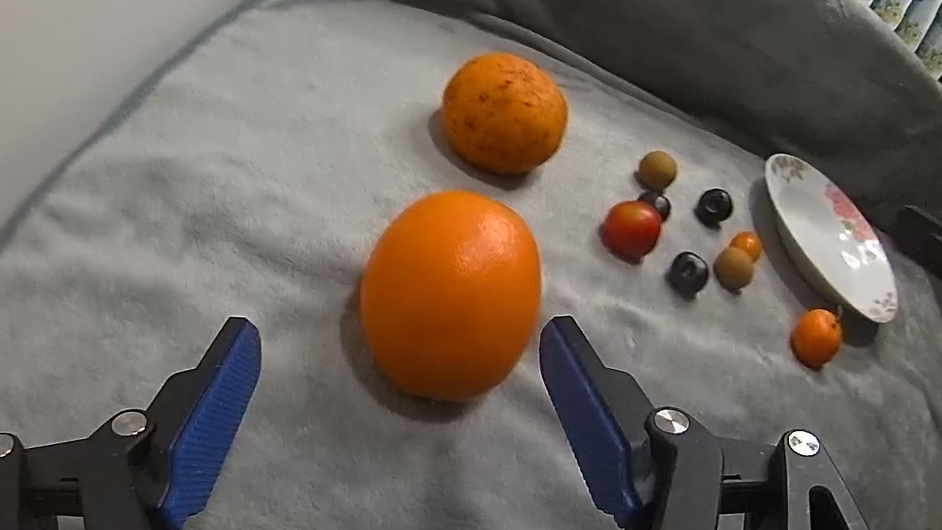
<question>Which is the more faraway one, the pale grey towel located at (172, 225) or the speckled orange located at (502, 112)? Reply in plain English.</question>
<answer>The more distant is the speckled orange.</answer>
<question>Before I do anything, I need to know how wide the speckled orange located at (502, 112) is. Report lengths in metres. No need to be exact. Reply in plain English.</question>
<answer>About 0.07 m, judging by the image.</answer>
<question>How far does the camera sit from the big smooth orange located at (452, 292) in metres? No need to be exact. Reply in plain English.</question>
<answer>That's 0.15 m.</answer>
